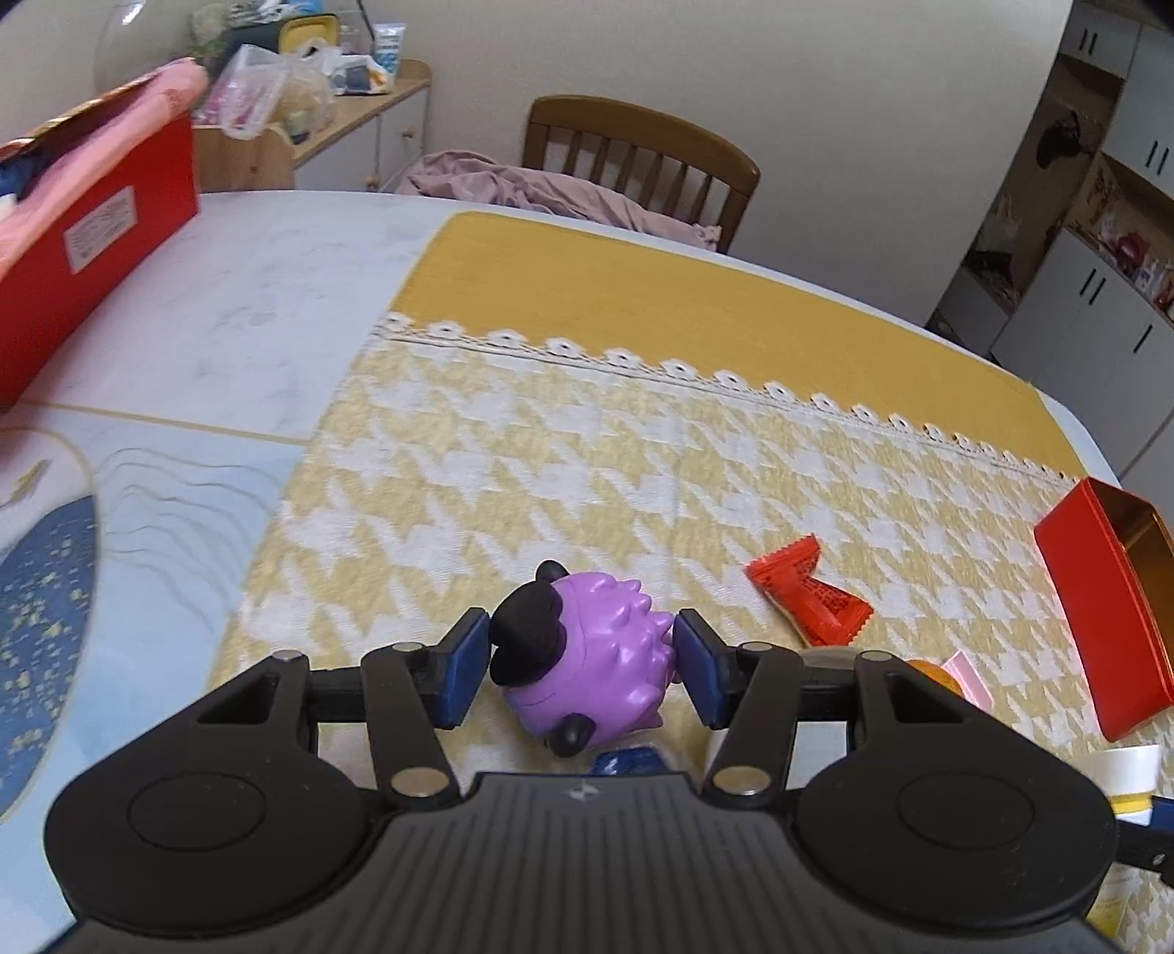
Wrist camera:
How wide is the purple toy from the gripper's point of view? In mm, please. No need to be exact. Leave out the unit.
45
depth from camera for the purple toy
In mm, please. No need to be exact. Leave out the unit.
131
